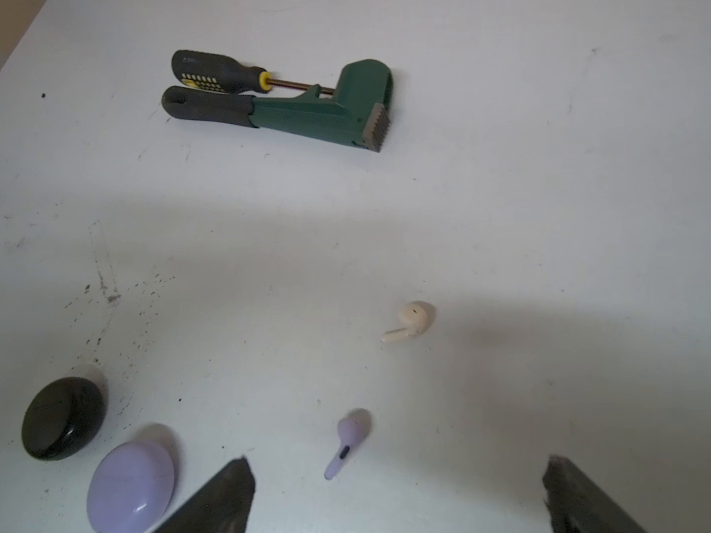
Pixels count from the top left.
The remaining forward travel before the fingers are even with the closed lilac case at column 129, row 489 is 5.7 cm.
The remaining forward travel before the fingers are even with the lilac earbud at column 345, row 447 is 6.5 cm.
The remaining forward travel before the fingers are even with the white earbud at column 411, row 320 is 11.1 cm.
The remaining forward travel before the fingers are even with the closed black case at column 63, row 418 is 9.3 cm.
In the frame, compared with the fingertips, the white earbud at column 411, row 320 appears higher.
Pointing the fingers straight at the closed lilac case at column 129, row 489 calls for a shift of 15.1 cm to the left and 9.0 cm down.
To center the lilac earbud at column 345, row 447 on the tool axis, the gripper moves 2.8 cm to the left and 6.6 cm down.
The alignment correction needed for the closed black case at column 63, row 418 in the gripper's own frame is 21.5 cm to the left and 7.6 cm down.
